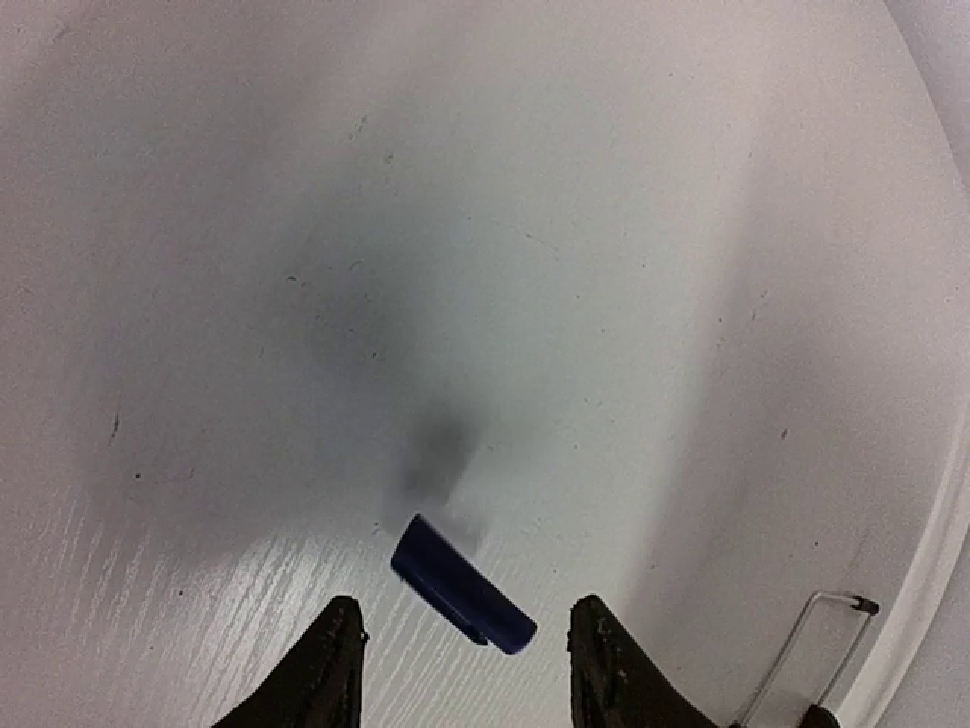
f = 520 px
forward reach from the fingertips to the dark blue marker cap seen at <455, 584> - 0.016 m
